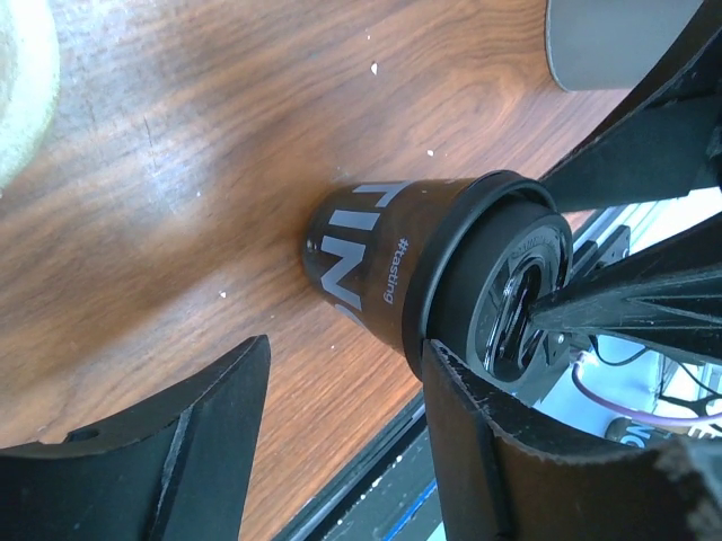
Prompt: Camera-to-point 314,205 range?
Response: 8.8 inches

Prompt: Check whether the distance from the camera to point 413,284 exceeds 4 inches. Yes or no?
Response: yes

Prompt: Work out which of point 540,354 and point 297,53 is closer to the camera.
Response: point 297,53

